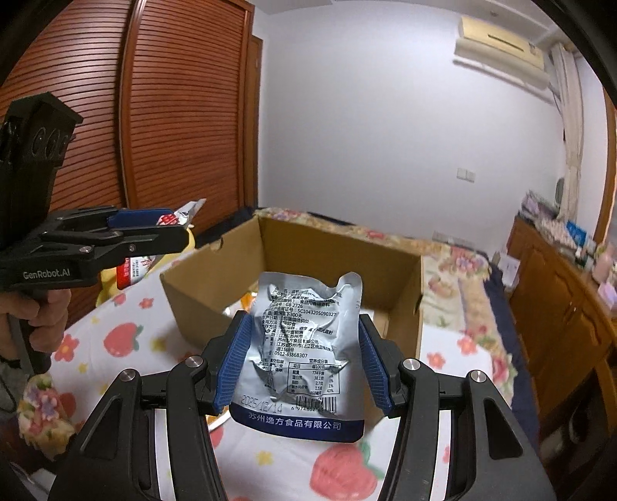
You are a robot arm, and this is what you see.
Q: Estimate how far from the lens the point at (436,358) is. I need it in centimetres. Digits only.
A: 30.7
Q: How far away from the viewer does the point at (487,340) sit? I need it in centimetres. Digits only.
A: 62.3
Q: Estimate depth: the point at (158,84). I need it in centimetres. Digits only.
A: 60.8
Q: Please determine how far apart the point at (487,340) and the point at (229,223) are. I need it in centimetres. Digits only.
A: 128.3
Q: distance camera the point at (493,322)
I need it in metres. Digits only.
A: 0.700
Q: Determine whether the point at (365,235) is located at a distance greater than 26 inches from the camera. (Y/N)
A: Y
